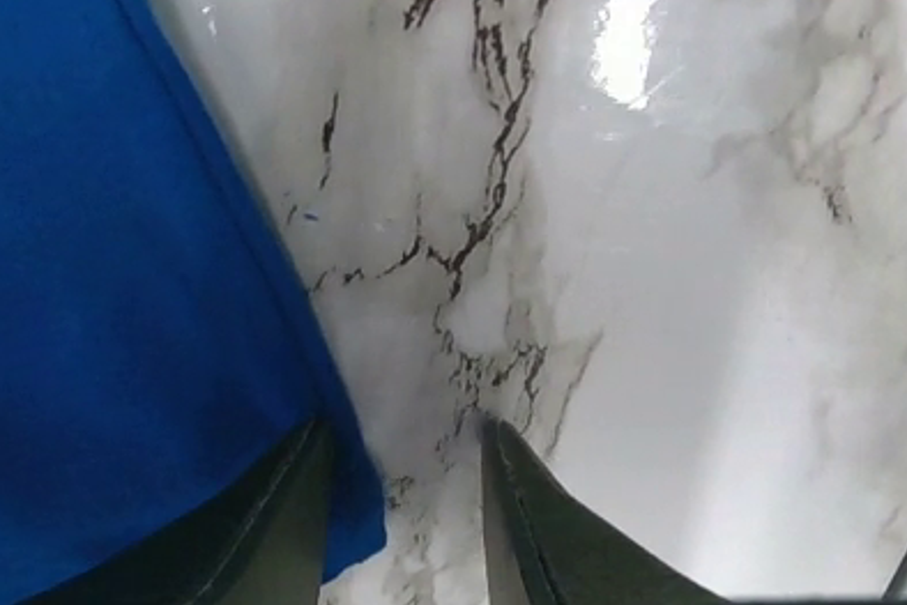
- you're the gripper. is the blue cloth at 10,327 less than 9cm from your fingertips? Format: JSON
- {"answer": true}
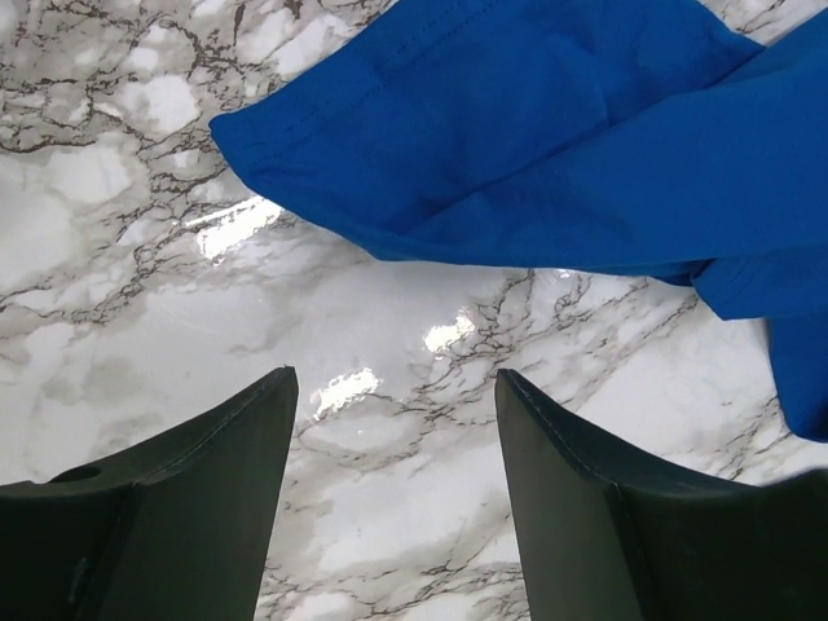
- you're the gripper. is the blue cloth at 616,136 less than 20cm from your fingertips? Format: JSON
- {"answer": true}
